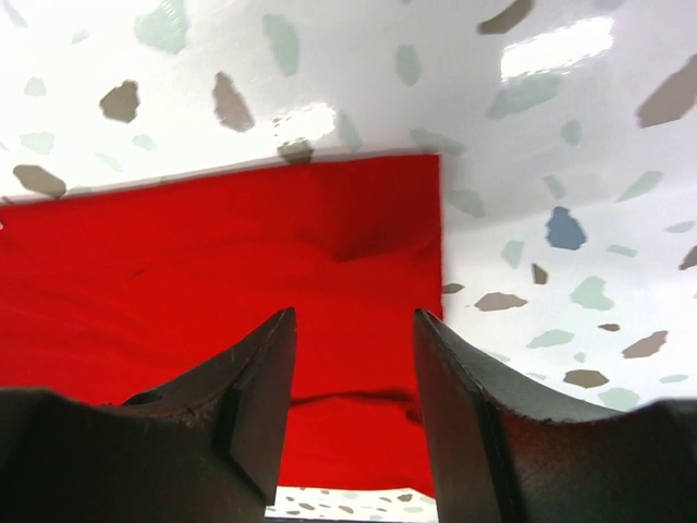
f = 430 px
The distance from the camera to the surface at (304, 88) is 5.3 in.
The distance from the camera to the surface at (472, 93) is 5.0 in.
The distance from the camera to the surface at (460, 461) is 3.2 in.
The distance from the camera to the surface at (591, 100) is 4.9 in.
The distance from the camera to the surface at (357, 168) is 5.9 in.
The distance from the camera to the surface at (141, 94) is 5.6 in.
